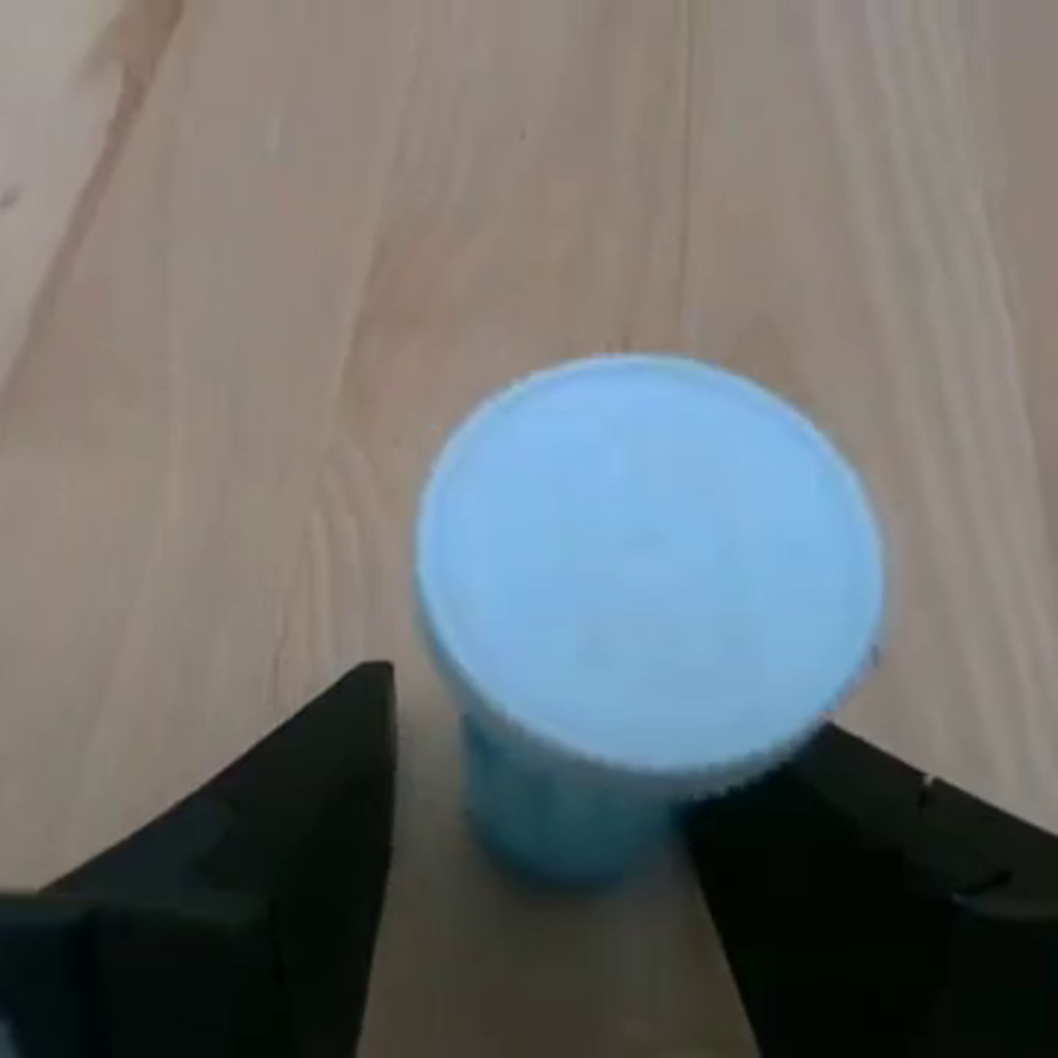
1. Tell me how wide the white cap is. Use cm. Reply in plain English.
Roughly 2.6 cm.
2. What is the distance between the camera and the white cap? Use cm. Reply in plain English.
About 5.3 cm from the camera.
